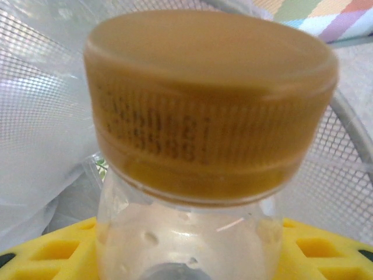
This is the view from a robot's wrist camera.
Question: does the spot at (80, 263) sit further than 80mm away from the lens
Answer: No

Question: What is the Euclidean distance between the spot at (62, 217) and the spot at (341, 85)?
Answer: It's about 602mm.

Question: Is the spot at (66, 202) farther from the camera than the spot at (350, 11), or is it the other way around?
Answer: Farther: the spot at (350, 11)

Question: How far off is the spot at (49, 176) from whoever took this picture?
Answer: 253mm or so.

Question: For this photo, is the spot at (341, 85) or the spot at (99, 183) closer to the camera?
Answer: Pretty sure it's the spot at (99, 183).

